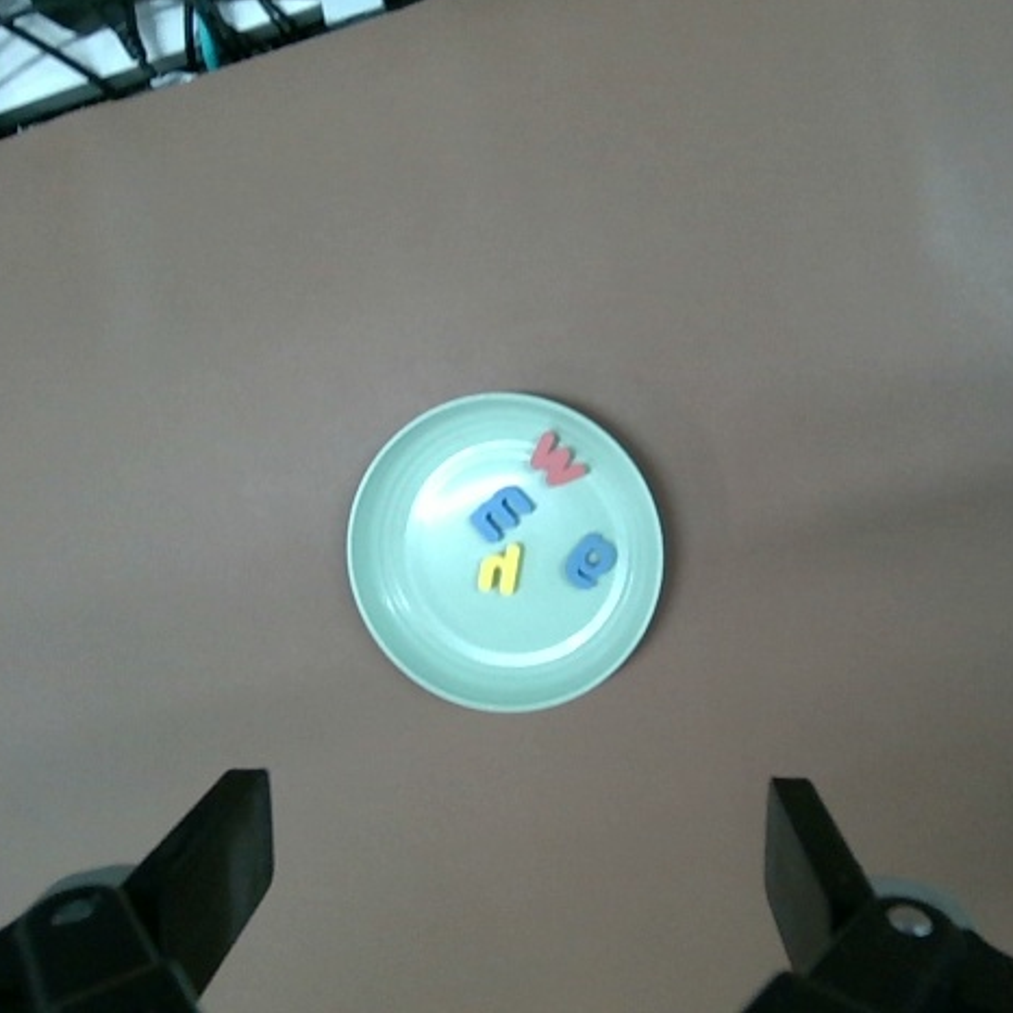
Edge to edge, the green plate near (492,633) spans 20 cm.
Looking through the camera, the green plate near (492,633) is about 55 cm away.
